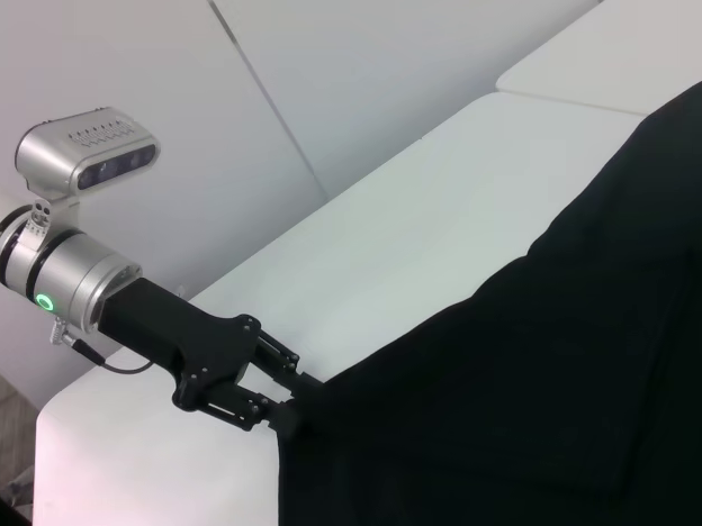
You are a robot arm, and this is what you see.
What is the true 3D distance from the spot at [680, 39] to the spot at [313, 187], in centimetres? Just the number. 38.9
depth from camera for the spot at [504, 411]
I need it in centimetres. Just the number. 38.3
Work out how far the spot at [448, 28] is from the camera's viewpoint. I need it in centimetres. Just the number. 74.2
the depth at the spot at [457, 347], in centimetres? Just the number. 44.0
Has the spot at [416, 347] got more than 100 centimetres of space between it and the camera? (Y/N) N
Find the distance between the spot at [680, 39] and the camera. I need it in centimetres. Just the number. 62.2
